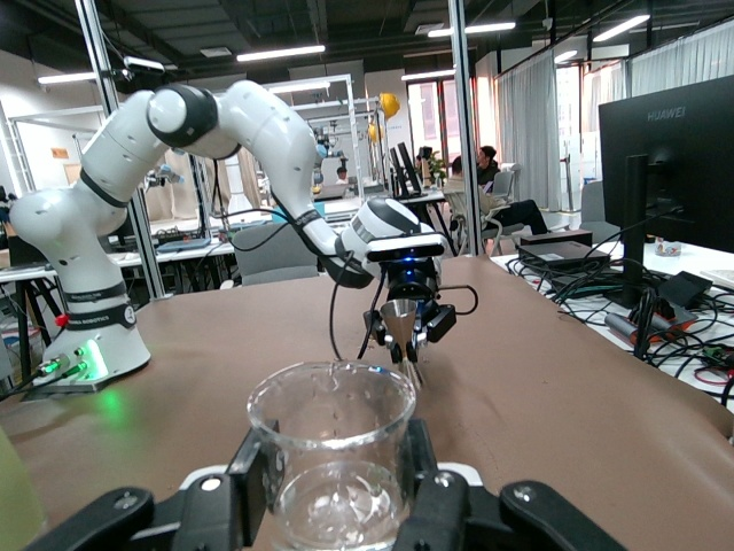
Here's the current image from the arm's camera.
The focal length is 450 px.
I'm wondering how far the surface at (352, 463) is from the surface at (467, 121).

1.478 m.

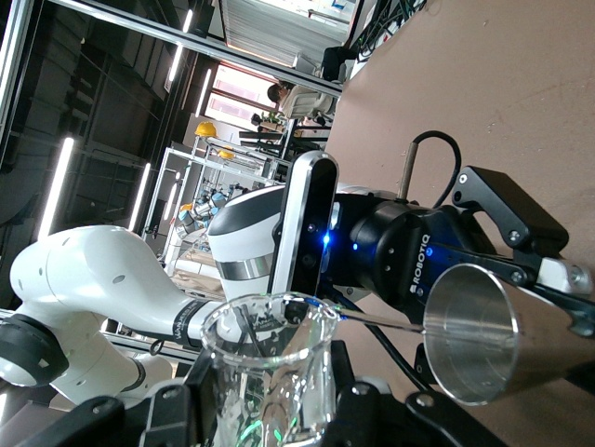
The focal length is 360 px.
I'm wondering how far the surface at (72, 318) is from the surface at (124, 407).

0.509 m.

